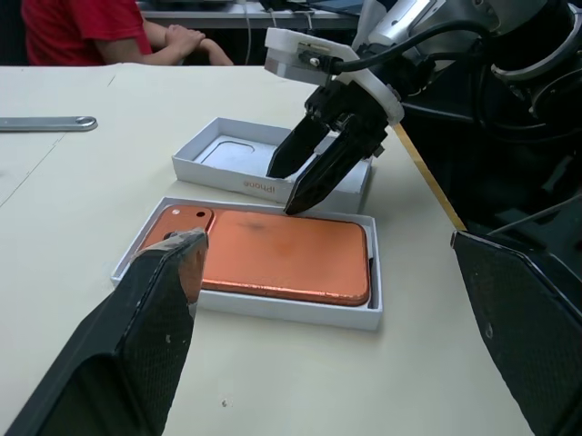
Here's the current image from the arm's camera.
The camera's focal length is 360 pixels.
The lid at 228,154 — depth (cm)? Return JSON.
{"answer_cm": 37.6}

Which of the two, the spot at 28,49 or the spot at 429,63, is further from the camera? Return JSON.
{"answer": "spot at 28,49"}

In this photo, does the spot at 103,127 lie less than 20 cm from the point the shot was taken from? Return JSON.
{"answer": false}

Please tell me whether the spot at 293,292 or the spot at 258,241 is farther from the camera. Return JSON.
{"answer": "spot at 258,241"}

Estimate how far from the lens the spot at 244,260 is. I need it in cm. Return JSON.
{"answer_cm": 24.8}

Find the depth of the spot at 256,252. I need it in cm. Return JSON.
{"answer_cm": 25.6}

Length of the straight line joining the spot at 256,252 and the lid at 228,154 (cm)? Return JSON.
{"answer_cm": 15.6}

